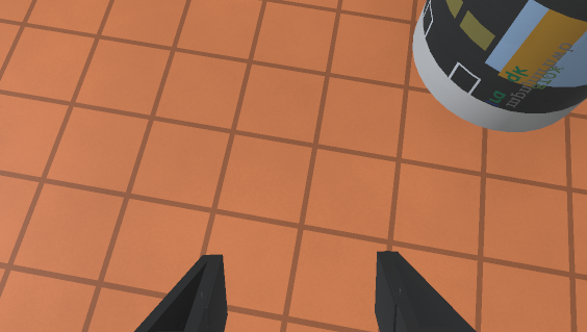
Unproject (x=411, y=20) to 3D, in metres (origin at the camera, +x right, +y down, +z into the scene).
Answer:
(0.048, -0.059, 0.197)

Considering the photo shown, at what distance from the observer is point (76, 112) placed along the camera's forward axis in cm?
17.8

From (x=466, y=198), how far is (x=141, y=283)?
11.4 centimetres

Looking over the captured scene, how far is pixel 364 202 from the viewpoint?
0.168m

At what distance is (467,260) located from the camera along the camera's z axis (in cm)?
16.2

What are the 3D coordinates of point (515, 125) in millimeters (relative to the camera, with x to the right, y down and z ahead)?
(79, -15, 174)

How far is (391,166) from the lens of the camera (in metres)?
0.173

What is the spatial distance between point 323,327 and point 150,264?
5.9 cm

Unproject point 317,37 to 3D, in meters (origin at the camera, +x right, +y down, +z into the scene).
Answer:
(0.010, -0.051, 0.192)

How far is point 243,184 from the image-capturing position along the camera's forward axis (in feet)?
0.555

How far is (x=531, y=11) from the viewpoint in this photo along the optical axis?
127 millimetres

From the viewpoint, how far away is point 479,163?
17.5 cm

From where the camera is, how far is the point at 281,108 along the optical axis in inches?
7.11

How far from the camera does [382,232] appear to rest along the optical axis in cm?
16.4
